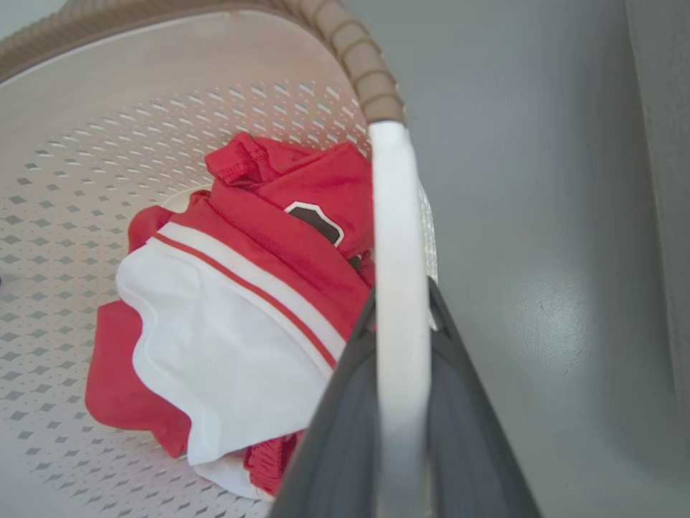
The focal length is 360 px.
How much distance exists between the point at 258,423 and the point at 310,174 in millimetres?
115

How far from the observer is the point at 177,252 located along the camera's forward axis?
166 millimetres

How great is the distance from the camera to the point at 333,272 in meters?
0.159

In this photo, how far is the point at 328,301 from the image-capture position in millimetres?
153

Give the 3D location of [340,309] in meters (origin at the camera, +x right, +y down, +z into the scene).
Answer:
(-0.002, 0.022, 0.155)

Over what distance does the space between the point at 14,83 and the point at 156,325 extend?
129mm

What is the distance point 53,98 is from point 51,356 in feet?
0.476

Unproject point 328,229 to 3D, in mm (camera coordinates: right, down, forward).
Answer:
(-8, -14, 171)

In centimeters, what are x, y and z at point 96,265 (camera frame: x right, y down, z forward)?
(-15.7, 0.4, 24.0)

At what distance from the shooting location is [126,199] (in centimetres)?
23.8

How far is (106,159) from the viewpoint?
21.7 cm

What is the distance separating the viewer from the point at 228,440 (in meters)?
0.166

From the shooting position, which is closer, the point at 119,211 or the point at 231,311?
the point at 231,311

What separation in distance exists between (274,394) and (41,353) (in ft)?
0.525

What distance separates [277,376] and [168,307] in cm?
6.1

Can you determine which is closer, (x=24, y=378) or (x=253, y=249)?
(x=253, y=249)

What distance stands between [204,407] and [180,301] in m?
0.049

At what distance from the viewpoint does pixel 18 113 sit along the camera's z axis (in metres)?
0.184

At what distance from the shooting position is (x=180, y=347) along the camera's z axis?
0.549ft

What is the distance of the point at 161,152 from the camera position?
0.722 ft
